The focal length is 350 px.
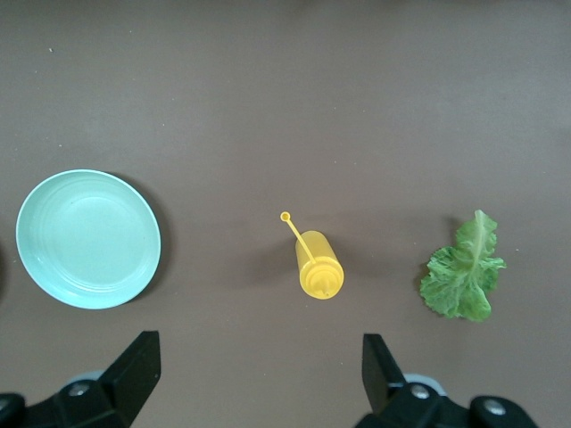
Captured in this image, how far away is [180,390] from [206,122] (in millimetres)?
413

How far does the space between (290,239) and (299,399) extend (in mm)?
263

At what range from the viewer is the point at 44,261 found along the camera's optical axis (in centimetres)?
49.3

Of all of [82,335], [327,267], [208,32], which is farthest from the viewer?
[82,335]

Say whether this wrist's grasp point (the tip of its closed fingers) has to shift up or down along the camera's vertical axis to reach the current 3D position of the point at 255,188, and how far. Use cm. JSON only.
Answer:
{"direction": "up", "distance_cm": 9.8}

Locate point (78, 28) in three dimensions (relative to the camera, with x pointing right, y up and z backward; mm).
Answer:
(-279, 250, -456)

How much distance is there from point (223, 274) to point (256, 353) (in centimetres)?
13.7

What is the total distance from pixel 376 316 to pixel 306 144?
0.28 m

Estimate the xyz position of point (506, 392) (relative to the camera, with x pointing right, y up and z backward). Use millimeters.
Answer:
(351, -285, -549)

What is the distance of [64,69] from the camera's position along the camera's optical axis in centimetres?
46.4

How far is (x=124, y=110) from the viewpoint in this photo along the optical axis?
473 mm

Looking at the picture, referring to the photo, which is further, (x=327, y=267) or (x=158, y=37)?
(x=158, y=37)

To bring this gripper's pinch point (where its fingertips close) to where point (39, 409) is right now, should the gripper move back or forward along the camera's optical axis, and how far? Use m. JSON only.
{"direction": "back", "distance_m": 0.061}

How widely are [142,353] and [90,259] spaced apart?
1.429ft

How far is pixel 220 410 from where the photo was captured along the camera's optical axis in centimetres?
54.7

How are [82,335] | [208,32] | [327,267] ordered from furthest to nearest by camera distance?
[82,335] > [208,32] > [327,267]

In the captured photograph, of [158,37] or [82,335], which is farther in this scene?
[82,335]

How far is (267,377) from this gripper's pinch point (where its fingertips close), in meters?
0.42

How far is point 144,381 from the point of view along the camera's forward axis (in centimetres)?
13.3

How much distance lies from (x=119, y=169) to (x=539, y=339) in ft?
2.24

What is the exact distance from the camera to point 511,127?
483 mm

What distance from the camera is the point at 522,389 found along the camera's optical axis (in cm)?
54.9

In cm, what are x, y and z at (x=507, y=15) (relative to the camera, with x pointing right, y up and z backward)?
(29.5, 26.9, -46.0)

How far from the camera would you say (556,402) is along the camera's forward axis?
553mm

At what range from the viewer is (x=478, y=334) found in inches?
20.99

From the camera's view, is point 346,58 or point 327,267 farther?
point 346,58

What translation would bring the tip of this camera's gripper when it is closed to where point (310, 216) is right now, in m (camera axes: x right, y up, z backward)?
(0.043, 0.059, -0.335)
